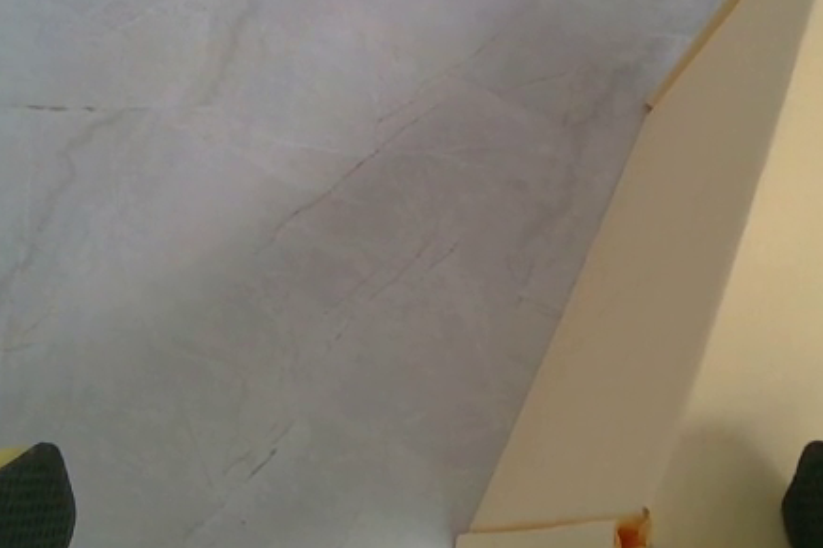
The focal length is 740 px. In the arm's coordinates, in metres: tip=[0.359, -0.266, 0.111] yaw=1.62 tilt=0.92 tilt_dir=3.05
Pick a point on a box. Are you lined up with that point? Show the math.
Box: pixel (812, 226)
Where the gripper would land if it went straight down: (358, 529)
Offset right in the picture ≈ 0.057 m
Offset up in the picture ≈ 0.036 m
Picture right, in the arm's axes = (cos(yaw), sin(yaw)) = (cos(1.62), sin(1.62)) = (-0.049, 0.999)
Picture up, in the arm's axes = (-sin(yaw), cos(yaw)) = (-0.999, -0.049)
Move = offset right × picture right + offset up × picture up = 0.057 × (-0.049, 0.999) + 0.036 × (-0.999, -0.049) = (-0.039, 0.055) m
Target = tip + move = (0.359, -0.266) + (-0.039, 0.055) = (0.320, -0.211) m
Distance to move = √((-0.039)² + 0.055²) = 0.067 m
Lined up (within 0.02 m)? 0.067 ≥ 0.02, so no
